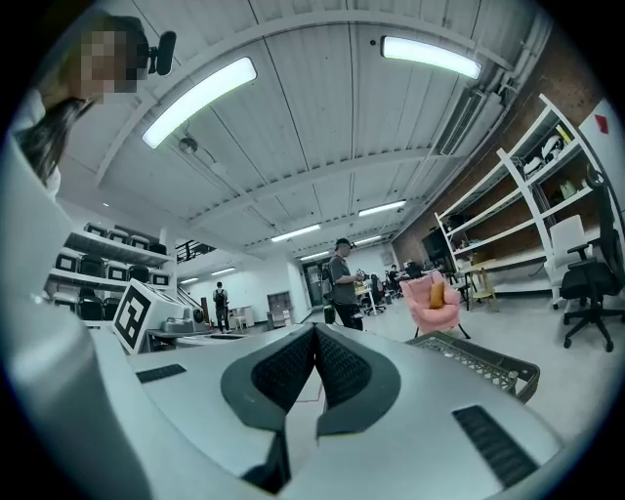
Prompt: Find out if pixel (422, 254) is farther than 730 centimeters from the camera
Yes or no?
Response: No

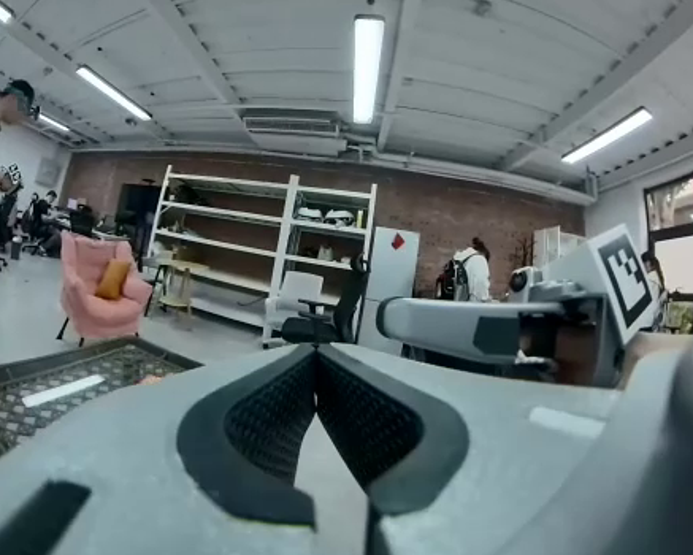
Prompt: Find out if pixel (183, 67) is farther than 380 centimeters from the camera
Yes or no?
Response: No

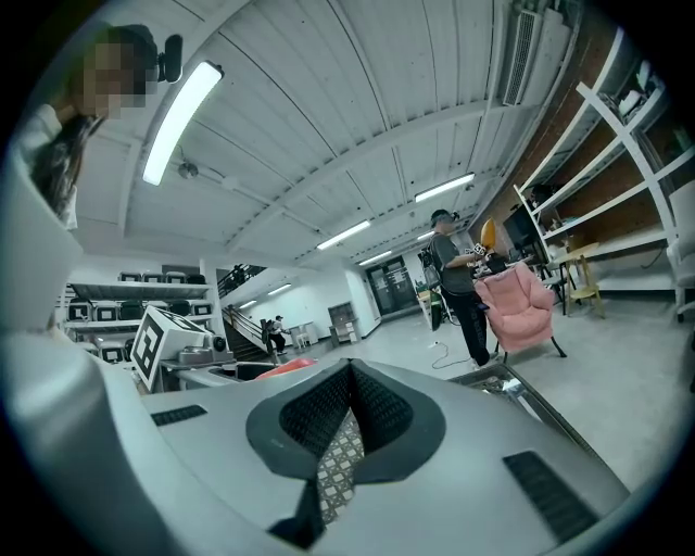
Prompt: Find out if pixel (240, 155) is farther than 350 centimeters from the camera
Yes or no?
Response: No

